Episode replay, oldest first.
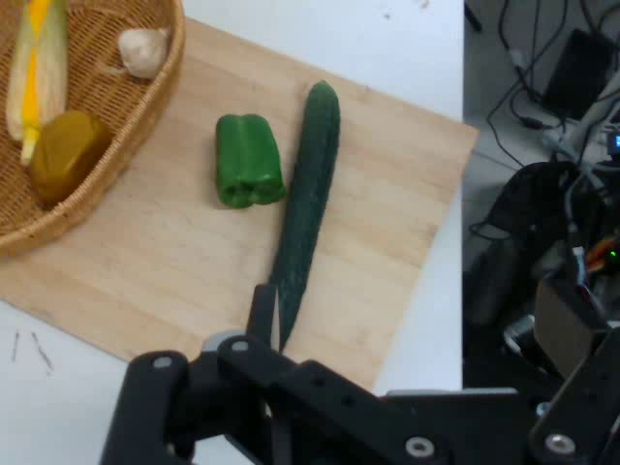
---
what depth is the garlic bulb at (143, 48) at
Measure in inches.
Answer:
around 23.0 in
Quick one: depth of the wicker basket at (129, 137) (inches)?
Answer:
around 20.9 in
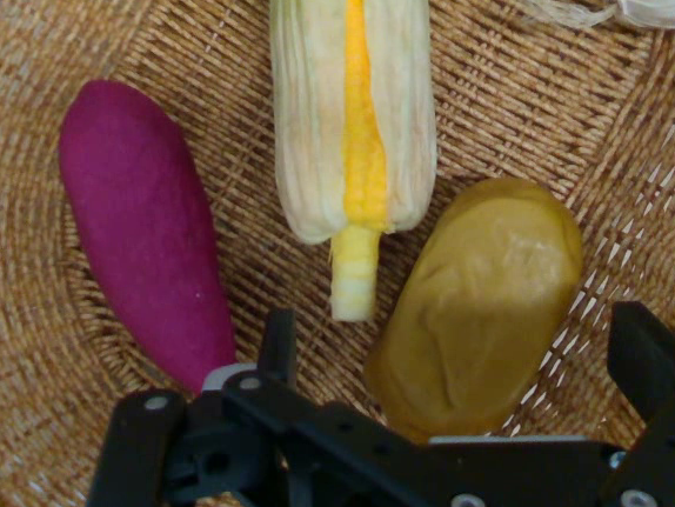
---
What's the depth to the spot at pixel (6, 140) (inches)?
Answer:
around 10.8 in
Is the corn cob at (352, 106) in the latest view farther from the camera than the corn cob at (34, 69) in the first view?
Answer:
no
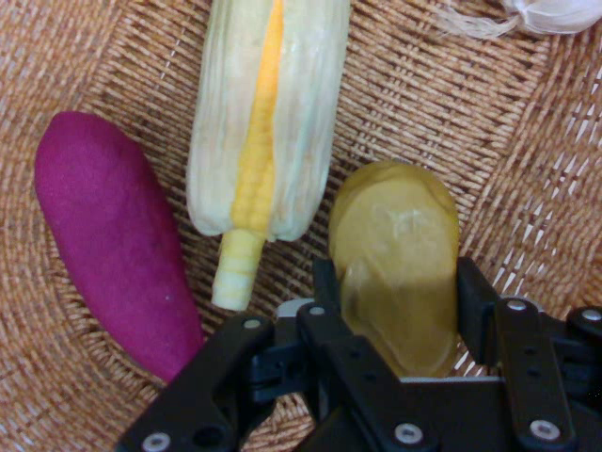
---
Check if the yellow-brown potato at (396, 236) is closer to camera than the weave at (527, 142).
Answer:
yes
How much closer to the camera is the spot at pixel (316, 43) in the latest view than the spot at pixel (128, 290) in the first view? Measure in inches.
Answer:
13.9 in
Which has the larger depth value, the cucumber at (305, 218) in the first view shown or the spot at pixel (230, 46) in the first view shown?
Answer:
the spot at pixel (230, 46) in the first view shown
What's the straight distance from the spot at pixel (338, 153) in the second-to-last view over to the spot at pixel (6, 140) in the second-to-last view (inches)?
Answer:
around 5.4 in
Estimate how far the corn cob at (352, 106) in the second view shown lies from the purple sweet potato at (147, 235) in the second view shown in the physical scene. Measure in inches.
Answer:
around 3.1 in
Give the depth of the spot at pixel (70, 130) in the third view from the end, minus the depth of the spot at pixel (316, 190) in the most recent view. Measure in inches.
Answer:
13.2 in
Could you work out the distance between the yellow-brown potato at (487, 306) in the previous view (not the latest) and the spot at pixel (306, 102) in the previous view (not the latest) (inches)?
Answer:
around 3.3 in
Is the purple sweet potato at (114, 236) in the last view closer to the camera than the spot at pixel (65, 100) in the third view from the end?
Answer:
yes
